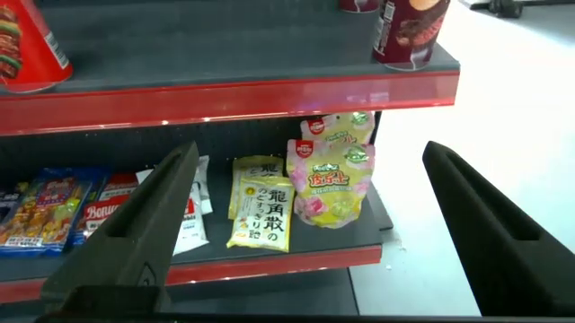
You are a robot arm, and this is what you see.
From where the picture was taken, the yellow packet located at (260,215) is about 682 millimeters away.
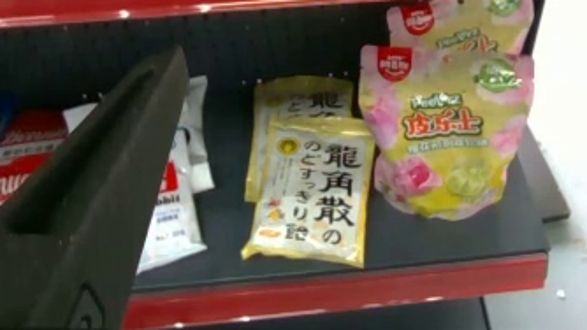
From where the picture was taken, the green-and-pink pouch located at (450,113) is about 602 millimeters away.
